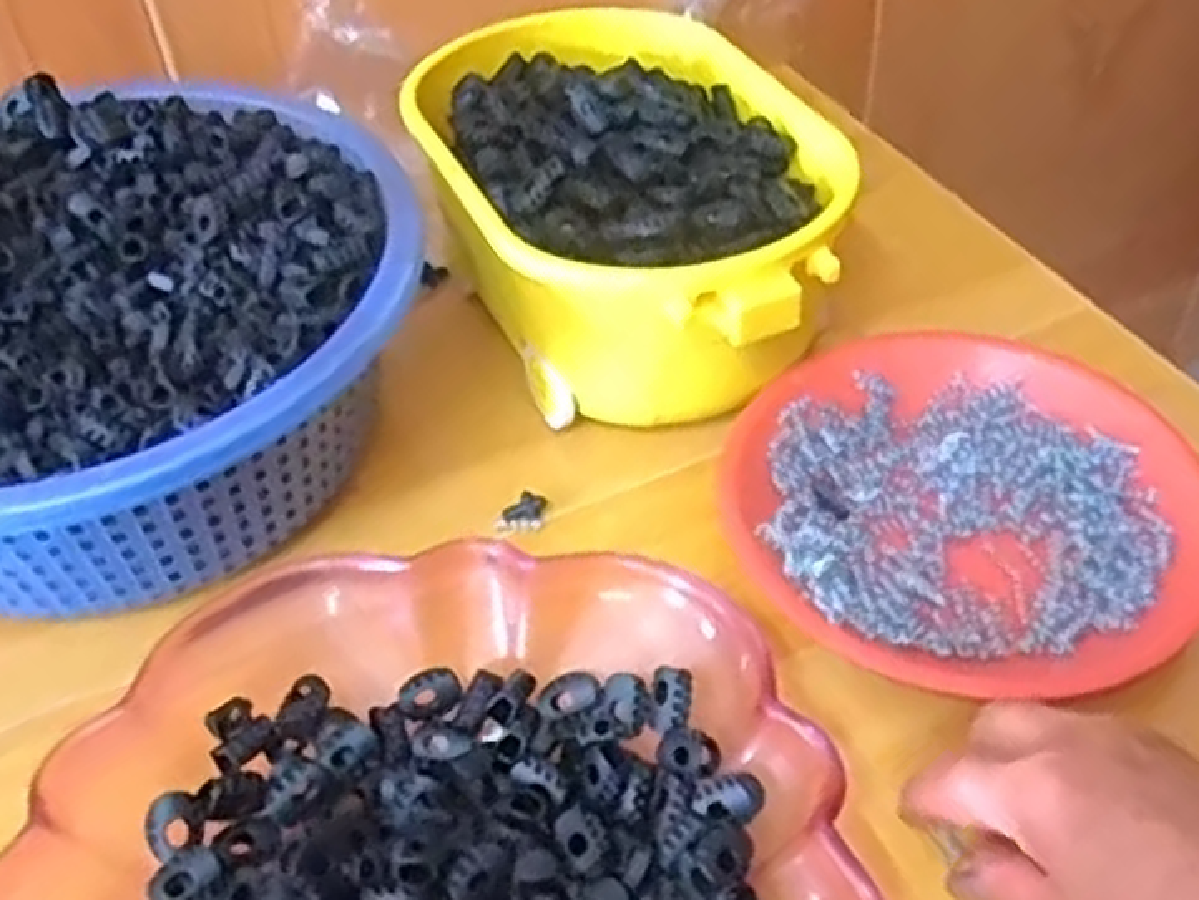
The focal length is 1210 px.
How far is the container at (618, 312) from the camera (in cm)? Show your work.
Edges: (423, 155), (859, 158)
Physical size ≈ 20.5 cm
Size in pixels = √((859 − 423)² + (158 − 155)²) = 436 px
Depth = focal length × physical size / size in pixels = 1210 × 20.5 / 436 = 56.9 cm
